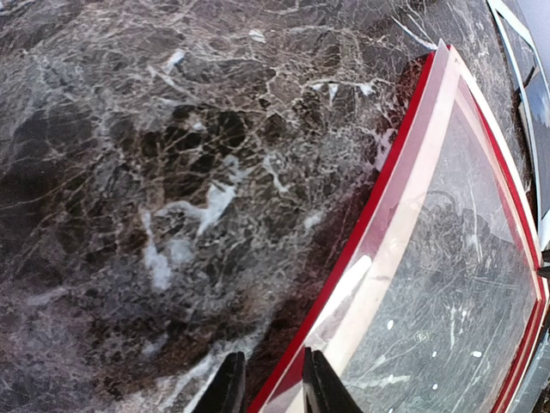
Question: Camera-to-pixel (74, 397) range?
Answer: around 3.0 in

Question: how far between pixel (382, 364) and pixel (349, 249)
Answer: around 3.1 in

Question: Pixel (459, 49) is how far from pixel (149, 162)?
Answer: around 10.0 in

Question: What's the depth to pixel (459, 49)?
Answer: around 7.4 in

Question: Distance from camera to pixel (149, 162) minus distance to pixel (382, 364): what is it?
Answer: around -2.0 in

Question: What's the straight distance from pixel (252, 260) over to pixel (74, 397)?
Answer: around 3.5 in

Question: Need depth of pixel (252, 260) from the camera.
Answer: around 4.3 in

